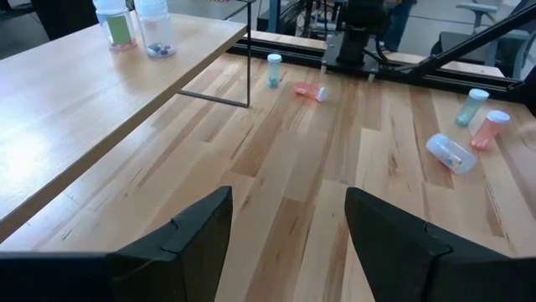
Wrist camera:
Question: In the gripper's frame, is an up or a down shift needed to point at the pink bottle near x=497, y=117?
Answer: Down

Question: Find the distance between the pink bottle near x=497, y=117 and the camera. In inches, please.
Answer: Approximately 15.5 in

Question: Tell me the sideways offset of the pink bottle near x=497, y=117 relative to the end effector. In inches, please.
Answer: 12.8 in right

